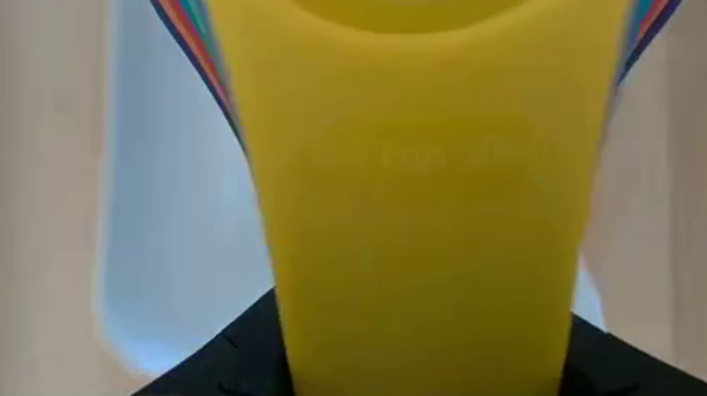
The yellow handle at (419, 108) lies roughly 7cm from the fingertips.
